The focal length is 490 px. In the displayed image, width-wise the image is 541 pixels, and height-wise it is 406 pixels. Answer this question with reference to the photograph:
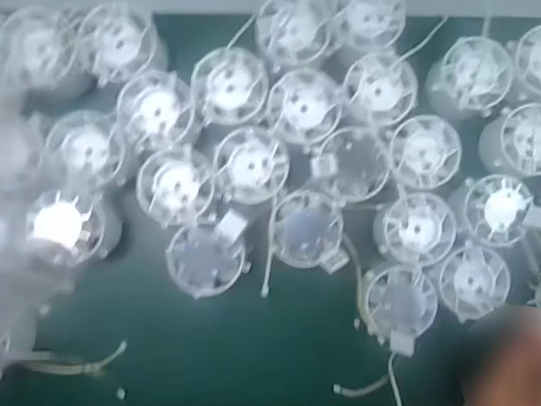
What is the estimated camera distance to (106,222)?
1.081 ft

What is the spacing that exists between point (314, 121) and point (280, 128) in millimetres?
23

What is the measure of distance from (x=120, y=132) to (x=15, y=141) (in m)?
0.064

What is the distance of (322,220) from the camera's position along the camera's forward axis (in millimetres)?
323

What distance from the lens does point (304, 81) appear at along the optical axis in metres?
0.334

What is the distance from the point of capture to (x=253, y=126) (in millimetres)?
333

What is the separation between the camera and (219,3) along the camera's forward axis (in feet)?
1.756

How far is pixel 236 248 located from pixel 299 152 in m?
0.079

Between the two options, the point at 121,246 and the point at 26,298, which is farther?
the point at 121,246

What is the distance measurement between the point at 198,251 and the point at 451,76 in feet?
0.687

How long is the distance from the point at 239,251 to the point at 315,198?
6.1cm

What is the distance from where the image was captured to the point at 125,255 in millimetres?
365

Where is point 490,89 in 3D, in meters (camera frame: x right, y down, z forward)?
(0.152, -0.078, 0.328)

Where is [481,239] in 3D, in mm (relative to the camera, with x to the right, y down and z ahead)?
(146, 25, 324)

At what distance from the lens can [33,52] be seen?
0.334m

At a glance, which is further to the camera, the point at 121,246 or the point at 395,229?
the point at 121,246

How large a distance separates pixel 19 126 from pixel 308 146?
0.608ft

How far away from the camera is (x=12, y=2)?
481 mm

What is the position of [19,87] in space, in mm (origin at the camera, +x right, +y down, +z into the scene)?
(-158, -72, 330)

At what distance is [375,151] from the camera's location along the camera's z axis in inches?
12.82
